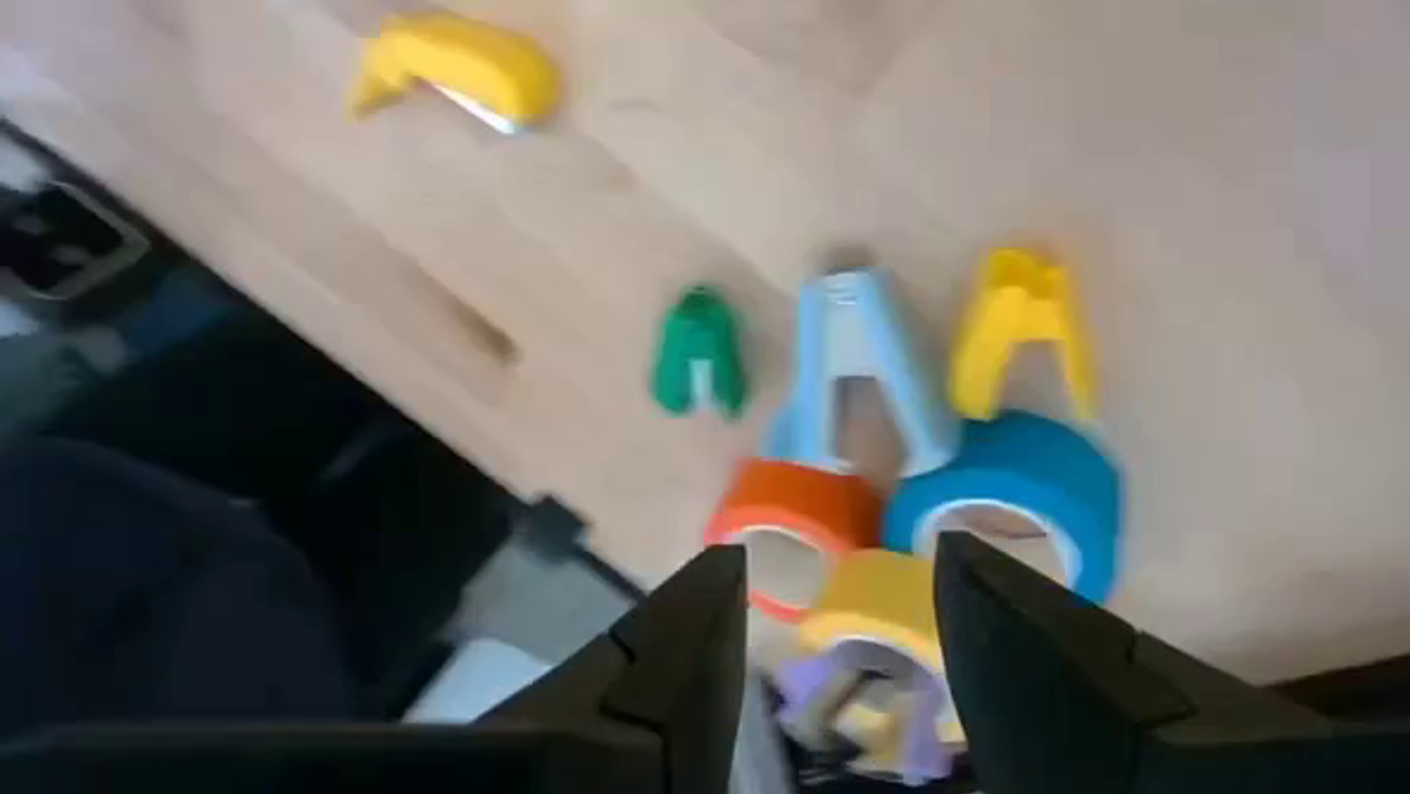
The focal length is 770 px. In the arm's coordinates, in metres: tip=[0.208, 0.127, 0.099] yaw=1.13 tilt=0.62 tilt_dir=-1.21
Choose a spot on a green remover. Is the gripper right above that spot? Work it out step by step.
Green remover: at (697, 353)
Going straight down, the gripper lands at: (1007, 240)
Error right in the image ≈ -0.074 m
Error up in the image ≈ -0.049 m
Image right, in the arm's axes = (cos(yaw), sin(yaw)) = (cos(1.13), sin(1.13)) = (0.427, 0.904)
Image up, in the arm's axes = (-sin(yaw), cos(yaw)) = (-0.904, 0.427)
Move = error right × image right + error up × image up = -0.074 × (0.427, 0.904) + (-0.049) × (-0.904, 0.427) = (0.013, -0.088) m
Goal = tip + move = (0.208, 0.127) + (0.013, -0.088) = (0.221, 0.039) m
Length of the move = √(0.013² + (-0.088)²) = 0.089 m
Lined up (within 0.02 m)? 0.089 ≥ 0.02, so no
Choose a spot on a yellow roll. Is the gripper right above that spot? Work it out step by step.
Yellow roll: at (869, 605)
Going straight down, the gripper lands at: (1007, 240)
Error right in the image ≈ -0.007 m
Error up in the image ≈ -0.095 m
Image right, in the arm's axes = (cos(yaw), sin(yaw)) = (cos(1.13), sin(1.13)) = (0.427, 0.904)
Image up, in the arm's axes = (-sin(yaw), cos(yaw)) = (-0.904, 0.427)
Move = error right × image right + error up × image up = -0.007 × (0.427, 0.904) + (-0.095) × (-0.904, 0.427) = (0.083, -0.047) m
Goal = tip + move = (0.208, 0.127) + (0.083, -0.047) = (0.291, 0.080) m
Length of the move = √(0.083² + (-0.047)²) = 0.095 m
Lined up (within 0.02 m)? 0.095 ≥ 0.02, so no
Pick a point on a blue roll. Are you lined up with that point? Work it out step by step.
Blue roll: at (1018, 495)
Going straight down, the gripper lands at: (1007, 240)
Error right in the image ≈ 0.020 m
Error up in the image ≈ -0.057 m
Image right, in the arm's axes = (cos(yaw), sin(yaw)) = (cos(1.13), sin(1.13)) = (0.427, 0.904)
Image up, in the arm's axes = (-sin(yaw), cos(yaw)) = (-0.904, 0.427)
Move = error right × image right + error up × image up = 0.020 × (0.427, 0.904) + (-0.057) × (-0.904, 0.427) = (0.060, -0.006) m
Goal = tip + move = (0.208, 0.127) + (0.060, -0.006) = (0.268, 0.121) m
Length of the move = √(0.060² + (-0.006)²) = 0.060 m
Lined up (within 0.02 m)? 0.060 ≥ 0.02, so no
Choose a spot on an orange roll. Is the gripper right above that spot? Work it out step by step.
Orange roll: at (792, 505)
Going straight down, the gripper lands at: (1007, 240)
Error right in the image ≈ -0.041 m
Error up in the image ≈ -0.093 m
Image right, in the arm's axes = (cos(yaw), sin(yaw)) = (cos(1.13), sin(1.13)) = (0.427, 0.904)
Image up, in the arm's axes = (-sin(yaw), cos(yaw)) = (-0.904, 0.427)
Move = error right × image right + error up × image up = -0.041 × (0.427, 0.904) + (-0.093) × (-0.904, 0.427) = (0.067, -0.077) m
Goal = tip + move = (0.208, 0.127) + (0.067, -0.077) = (0.275, 0.050) m
Length of the move = √(0.067² + (-0.077)²) = 0.102 m
Lined up (within 0.02 m)? 0.102 ≥ 0.02, so no
